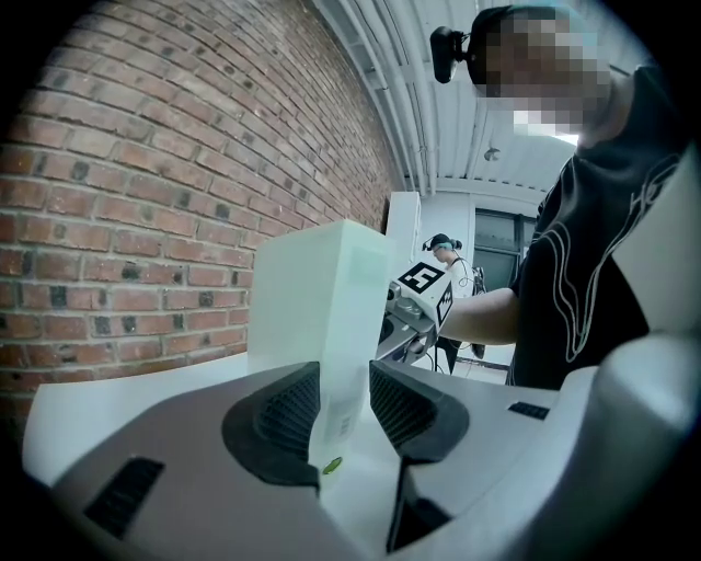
Question: Which is at less depth: the pale green box @ (317, 296) or the surface at (231, 191)? Reply in plain English.
Answer: The pale green box @ (317, 296) is the nearer one.

Question: Where along the depth axis is the surface at (215, 382), counting from the camera? Reply in plain English.
Answer: 289 millimetres, roughly.

Question: camera to the surface at (463, 253) distance pls
Reply in plain English.
Answer: Looks like 2224 millimetres.

Question: Measured from the camera, is the surface at (486, 195) farther than the surface at (397, 292)? True or false?
Answer: True.

Question: Okay, the surface at (320, 425) versus the surface at (486, 219): which one's closer to the camera? Reply in plain English.
Answer: Pretty sure it's the surface at (320, 425).

